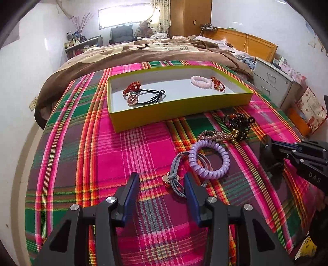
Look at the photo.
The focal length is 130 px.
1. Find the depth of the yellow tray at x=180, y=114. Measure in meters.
0.18 meters
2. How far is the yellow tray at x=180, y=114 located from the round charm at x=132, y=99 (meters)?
0.09 meters
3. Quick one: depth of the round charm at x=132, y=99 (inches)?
8 inches
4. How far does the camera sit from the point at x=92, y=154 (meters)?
0.14 meters
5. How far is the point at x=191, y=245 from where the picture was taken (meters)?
0.08 meters
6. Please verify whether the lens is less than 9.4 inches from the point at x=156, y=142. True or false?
True
